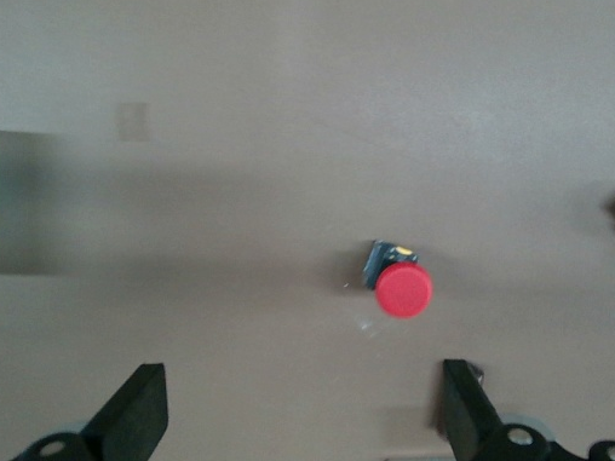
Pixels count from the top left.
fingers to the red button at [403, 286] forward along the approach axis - 14.8 cm.
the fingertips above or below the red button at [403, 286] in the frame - Below.
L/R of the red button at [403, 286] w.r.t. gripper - Right.
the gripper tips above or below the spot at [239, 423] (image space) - Above.
